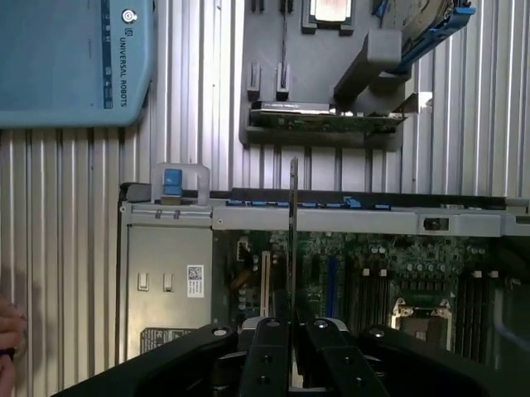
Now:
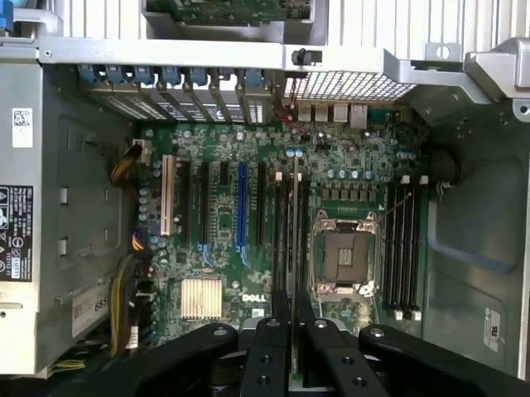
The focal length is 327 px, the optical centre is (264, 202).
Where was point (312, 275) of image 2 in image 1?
hidden
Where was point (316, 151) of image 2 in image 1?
[396, 246]
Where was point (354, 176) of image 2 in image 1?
[430, 269]
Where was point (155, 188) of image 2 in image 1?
[251, 279]
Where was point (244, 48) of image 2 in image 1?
[385, 217]
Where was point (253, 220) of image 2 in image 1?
[339, 306]
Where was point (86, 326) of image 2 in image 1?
out of view
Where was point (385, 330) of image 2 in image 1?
on the gripper
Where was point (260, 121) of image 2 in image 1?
hidden
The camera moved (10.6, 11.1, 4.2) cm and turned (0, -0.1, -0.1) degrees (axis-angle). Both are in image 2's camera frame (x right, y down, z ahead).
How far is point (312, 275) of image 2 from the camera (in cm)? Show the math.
In image 1: hidden, so can't triangulate
Estimated depth ≈ 36.1 cm
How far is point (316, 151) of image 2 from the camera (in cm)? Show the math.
In image 1: (396, 246)
Lens distortion: small
Without the rotation = (396, 246) rotated by (0, 0.1, 0.1) degrees = (397, 246)
Disparity in y = 246 - 151 = 95 px
Pixels from centre = 246 - 202 = 44 px
Depth = (focal length × move down - pixels from centre × move ahead) / disparity = (327 × 11.1 - 44 × 4.2) / 95 = (3629.7 - 184.8) / 95 = 3444.9 / 95 = 36.3 cm
